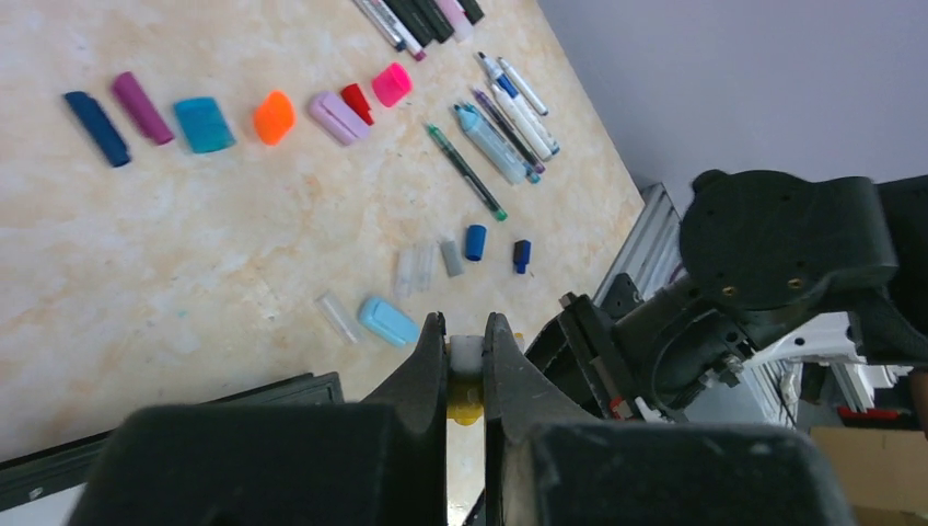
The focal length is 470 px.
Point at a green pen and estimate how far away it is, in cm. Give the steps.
Position in the image: (436, 134)
Endpoints: (427, 123), (504, 219)
Size in the image = sqrt((504 - 427)^2 + (219 - 123)^2) = 123 px
Actual size ≈ 11.8 cm
Distance from the camera = focal length * actual size / size in the image = 470 * 11.8 / 123 = 45.1 cm
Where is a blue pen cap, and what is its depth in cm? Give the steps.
Position in the image: (204, 126)
Endpoints: (184, 134), (222, 115)
Size in the image = sqrt((222 - 184)^2 + (134 - 115)^2) = 42 px
Actual size ≈ 2.5 cm
Distance from the camera = focal length * actual size / size in the image = 470 * 2.5 / 42 = 28.0 cm
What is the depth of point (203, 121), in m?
0.29
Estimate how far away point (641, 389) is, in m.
0.25
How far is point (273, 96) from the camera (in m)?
0.31
